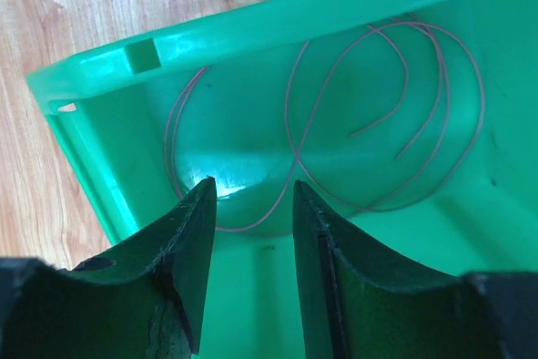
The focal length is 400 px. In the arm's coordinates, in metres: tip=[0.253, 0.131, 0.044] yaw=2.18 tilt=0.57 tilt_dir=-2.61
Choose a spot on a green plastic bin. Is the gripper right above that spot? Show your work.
Green plastic bin: pixel (537, 208)
Going straight down, the gripper lands at: (249, 158)
Error right in the picture ≈ 0.111 m
Error up in the picture ≈ -0.007 m
Picture right, in the arm's axes = (cos(yaw), sin(yaw)) = (cos(2.18), sin(2.18)) = (-0.572, 0.820)
Picture up, in the arm's axes = (-sin(yaw), cos(yaw)) = (-0.820, -0.572)
Move = error right · picture right + error up · picture up = 0.111 · (-0.572, 0.820) + (-0.007) · (-0.820, -0.572) = (-0.058, 0.095) m
Target = tip + move = (0.253, 0.131) + (-0.058, 0.095) = (0.195, 0.226) m
Length of the move = √((-0.058)² + 0.095²) = 0.111 m
Lined up (within 0.02 m)? 0.111 ≥ 0.02, so no
